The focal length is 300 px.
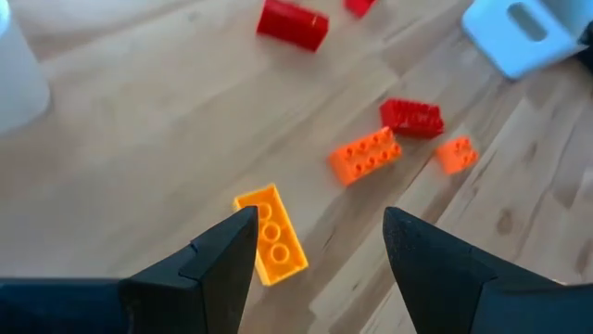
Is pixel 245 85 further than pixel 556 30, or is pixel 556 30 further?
pixel 556 30

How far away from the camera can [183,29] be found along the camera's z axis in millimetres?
265

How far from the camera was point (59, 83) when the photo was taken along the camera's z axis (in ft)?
0.709

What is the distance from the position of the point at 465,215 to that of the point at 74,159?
34.9 centimetres

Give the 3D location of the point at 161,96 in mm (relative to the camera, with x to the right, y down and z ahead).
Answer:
(-110, -59, 239)

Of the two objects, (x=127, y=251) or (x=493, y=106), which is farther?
(x=493, y=106)

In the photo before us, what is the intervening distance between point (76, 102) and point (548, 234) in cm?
48.8

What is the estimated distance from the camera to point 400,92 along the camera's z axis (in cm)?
33.5

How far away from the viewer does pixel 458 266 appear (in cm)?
6.7

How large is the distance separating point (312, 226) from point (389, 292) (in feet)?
0.286

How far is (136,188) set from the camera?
0.695ft

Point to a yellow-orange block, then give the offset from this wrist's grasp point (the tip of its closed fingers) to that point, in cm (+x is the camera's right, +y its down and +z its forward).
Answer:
(270, 233), offset (-3.1, 2.7, 10.9)

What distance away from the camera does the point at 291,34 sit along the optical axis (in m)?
0.292

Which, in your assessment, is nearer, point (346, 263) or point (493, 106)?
point (346, 263)

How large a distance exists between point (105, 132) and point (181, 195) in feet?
0.233

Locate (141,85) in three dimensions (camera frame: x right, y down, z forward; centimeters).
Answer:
(-12.5, -6.6, 23.6)

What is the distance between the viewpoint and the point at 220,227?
85 millimetres

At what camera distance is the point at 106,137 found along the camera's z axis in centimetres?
21.5
